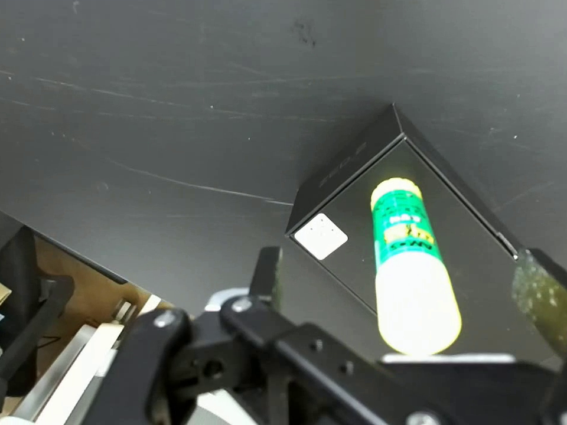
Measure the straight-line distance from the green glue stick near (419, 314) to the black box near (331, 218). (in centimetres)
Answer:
~10.8 cm
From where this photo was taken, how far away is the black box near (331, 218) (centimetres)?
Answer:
~27.2 cm
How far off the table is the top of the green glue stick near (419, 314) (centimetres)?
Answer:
~18.2 cm
